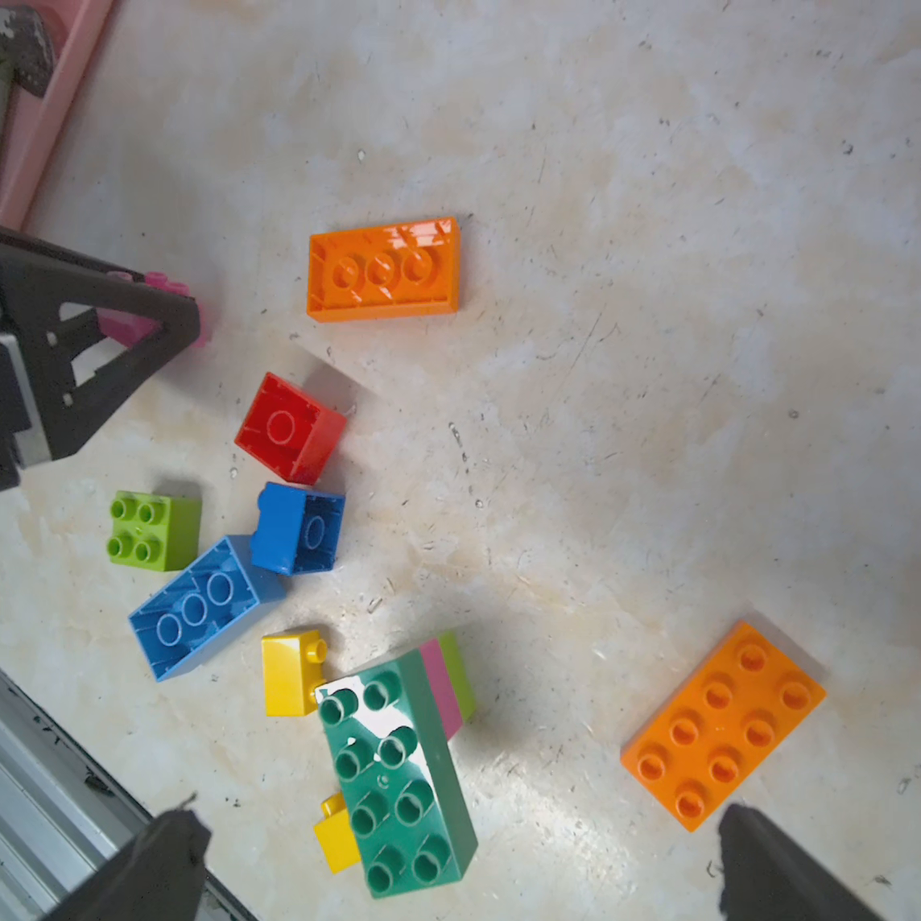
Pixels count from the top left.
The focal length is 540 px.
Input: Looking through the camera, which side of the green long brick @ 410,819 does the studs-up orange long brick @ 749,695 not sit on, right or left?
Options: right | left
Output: left
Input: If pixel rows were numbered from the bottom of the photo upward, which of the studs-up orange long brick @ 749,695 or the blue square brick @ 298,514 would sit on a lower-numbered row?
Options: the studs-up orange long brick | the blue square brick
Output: the studs-up orange long brick
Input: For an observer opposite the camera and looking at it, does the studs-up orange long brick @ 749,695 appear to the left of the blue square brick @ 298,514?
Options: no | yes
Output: yes
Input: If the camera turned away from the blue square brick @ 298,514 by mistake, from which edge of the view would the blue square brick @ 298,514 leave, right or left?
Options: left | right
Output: left
